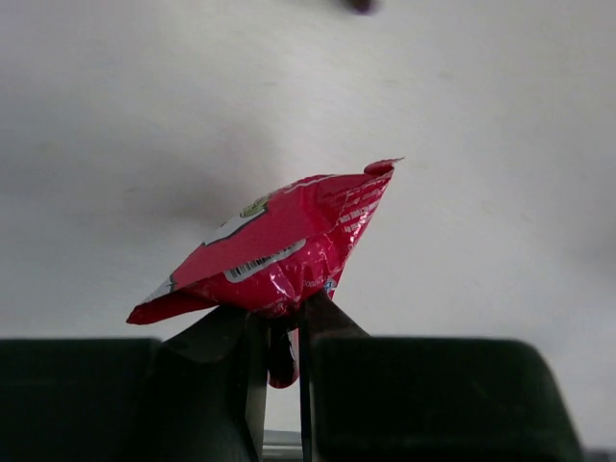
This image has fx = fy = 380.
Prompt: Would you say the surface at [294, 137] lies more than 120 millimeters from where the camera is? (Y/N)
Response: Y

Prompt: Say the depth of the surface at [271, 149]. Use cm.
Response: 17.2 centimeters.

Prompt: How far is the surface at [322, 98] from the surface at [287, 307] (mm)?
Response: My estimate is 106 millimeters.

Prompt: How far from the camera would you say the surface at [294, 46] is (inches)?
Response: 6.1 inches.

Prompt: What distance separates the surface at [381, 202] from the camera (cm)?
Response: 20.6 centimeters, roughly.

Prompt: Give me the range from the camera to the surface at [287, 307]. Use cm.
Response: Depth: 10.2 centimeters.

